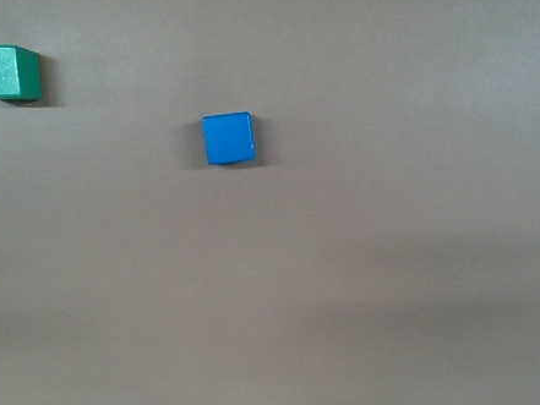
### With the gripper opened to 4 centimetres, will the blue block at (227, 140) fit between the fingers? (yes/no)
No.

